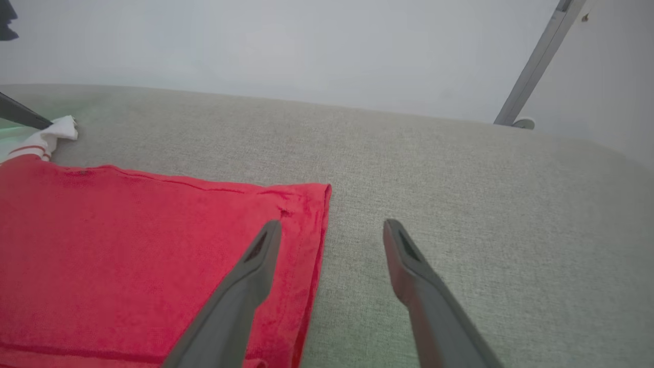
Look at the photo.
Question: How far off is the spot at (96, 69) from whoever took this picture (m)? No need to be exact.
Answer: Approximately 0.50 m.

Question: What is the depth value of the grey strut @ (534, 62) (m)? No need to be exact.
Answer: Approximately 0.41 m.

Question: Tell me the distance between the camera and the spot at (437, 130). In m, please. No need to be exact.
Answer: Approximately 0.29 m.

Question: Find the distance between the grey strut @ (534, 62) and the spot at (544, 66). In m, please. No need to be exact.
Answer: Approximately 0.02 m.

Question: the spot at (107, 286) further from lens than the spot at (366, 168)
Answer: No.

Question: depth of the spot at (547, 319)
In m, please. No need to be exact.
Answer: Approximately 0.15 m.

Question: How much distance lies between the spot at (366, 168) and the spot at (553, 54), point to point (m)? No need to be exact.
Answer: Approximately 0.43 m.

